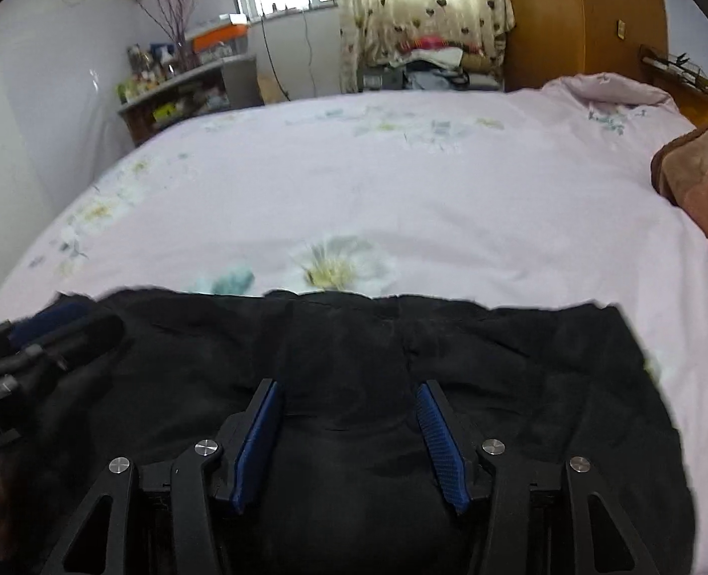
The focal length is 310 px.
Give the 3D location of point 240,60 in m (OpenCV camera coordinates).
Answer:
(-0.574, -1.203, 1.212)

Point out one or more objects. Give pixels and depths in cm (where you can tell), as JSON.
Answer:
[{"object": "pale pink floral sheet", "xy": [375, 184], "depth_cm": 37.8}, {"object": "bunched pink quilt", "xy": [611, 94]}, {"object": "wooden wardrobe", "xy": [586, 23]}, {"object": "cluttered shelf", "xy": [174, 94], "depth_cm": 126.7}, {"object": "brown blanket", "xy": [706, 184]}]

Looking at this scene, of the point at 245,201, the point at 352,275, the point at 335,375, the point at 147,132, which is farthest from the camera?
the point at 147,132

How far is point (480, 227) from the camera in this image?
29.3 cm

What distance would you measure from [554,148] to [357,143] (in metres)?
0.368

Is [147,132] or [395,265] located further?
[147,132]

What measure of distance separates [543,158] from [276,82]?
1.647 m

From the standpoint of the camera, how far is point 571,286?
0.227 m

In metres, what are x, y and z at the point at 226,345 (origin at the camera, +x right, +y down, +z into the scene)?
(-0.063, 0.028, 0.142)

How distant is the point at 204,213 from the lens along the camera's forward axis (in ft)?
1.239

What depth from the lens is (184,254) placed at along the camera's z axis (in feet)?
1.056

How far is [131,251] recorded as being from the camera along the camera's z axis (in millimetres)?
341

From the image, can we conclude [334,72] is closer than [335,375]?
No

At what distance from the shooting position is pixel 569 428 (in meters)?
0.112

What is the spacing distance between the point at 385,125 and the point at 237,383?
578 mm

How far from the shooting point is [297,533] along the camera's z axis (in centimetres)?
6.9

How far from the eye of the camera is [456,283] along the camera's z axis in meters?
0.247

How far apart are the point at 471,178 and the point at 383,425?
358mm
